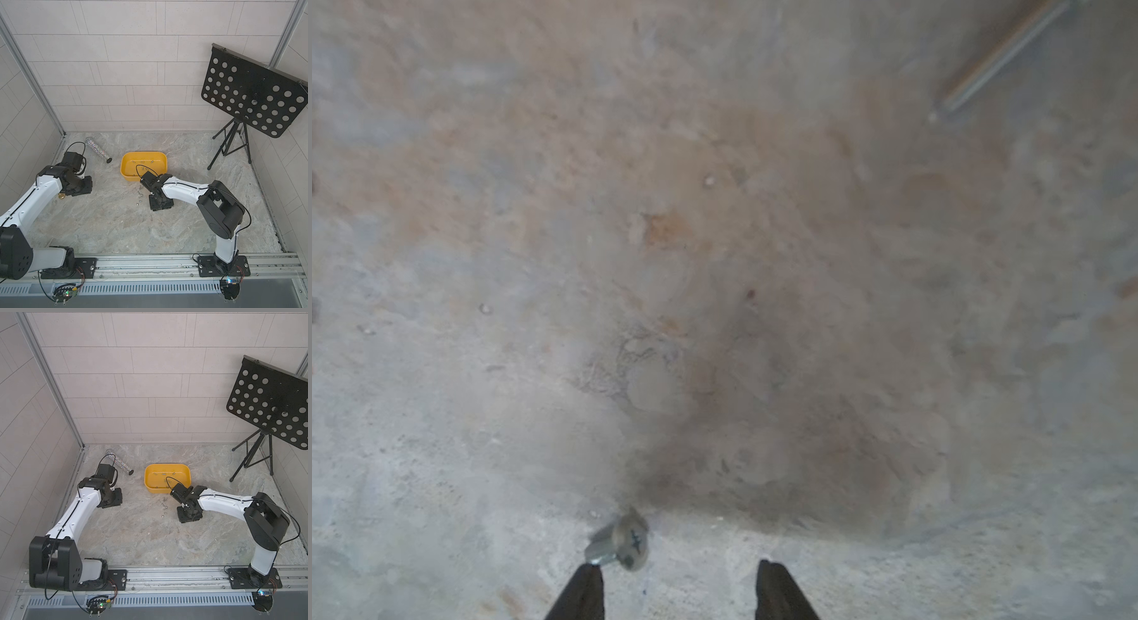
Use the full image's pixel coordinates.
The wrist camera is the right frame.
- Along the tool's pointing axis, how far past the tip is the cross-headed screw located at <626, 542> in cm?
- 1.2 centimetres
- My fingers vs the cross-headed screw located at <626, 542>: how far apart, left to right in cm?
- left 1.4 centimetres
